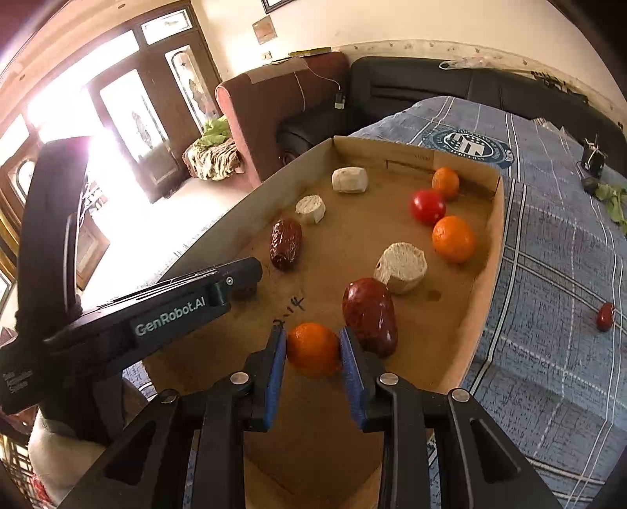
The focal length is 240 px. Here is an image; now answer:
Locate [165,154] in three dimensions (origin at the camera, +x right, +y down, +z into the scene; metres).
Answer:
(-1.805, -1.462, 2.371)

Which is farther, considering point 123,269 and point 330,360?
point 123,269

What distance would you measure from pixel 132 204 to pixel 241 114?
2.385m

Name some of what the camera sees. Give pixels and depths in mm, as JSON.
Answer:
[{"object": "glossy red-brown oblong date", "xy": [370, 315], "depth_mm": 124}, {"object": "round orange tangerine", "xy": [312, 349], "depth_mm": 108}]

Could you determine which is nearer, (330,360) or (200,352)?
(330,360)

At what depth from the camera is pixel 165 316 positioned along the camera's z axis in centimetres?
7.0

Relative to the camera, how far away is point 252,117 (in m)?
1.152

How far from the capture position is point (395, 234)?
0.185 m

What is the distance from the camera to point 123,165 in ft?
6.757

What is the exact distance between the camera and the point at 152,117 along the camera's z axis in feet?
6.541

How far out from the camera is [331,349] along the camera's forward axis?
0.110 metres

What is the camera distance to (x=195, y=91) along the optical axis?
2207 mm

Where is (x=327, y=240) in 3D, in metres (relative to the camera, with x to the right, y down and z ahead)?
(0.014, -0.024, 0.198)

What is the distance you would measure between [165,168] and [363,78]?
8.325 ft

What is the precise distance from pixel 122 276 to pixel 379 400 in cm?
235.3

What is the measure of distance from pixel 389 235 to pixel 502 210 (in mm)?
97

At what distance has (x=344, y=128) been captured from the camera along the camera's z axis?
1.236 meters

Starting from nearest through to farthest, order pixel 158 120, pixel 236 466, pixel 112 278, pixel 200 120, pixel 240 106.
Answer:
1. pixel 236 466
2. pixel 240 106
3. pixel 112 278
4. pixel 158 120
5. pixel 200 120
